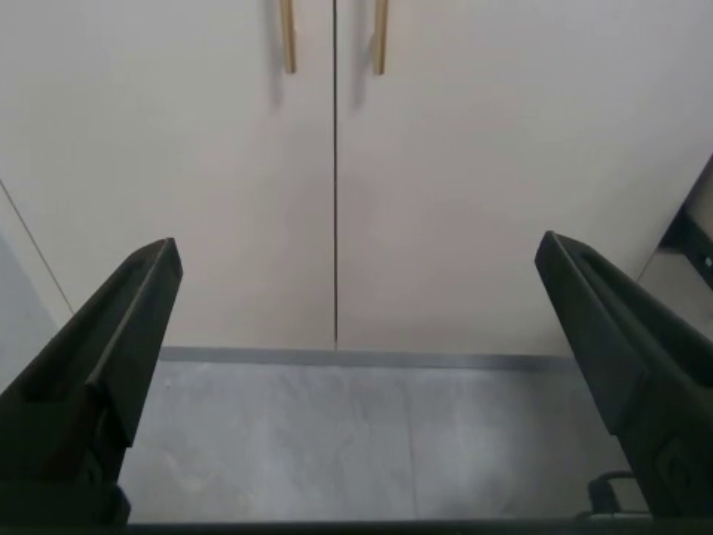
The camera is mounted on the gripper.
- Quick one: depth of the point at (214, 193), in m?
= 0.551
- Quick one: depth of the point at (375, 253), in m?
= 0.615
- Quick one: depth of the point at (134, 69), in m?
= 0.451
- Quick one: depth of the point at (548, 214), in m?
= 0.576
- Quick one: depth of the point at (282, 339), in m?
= 0.731
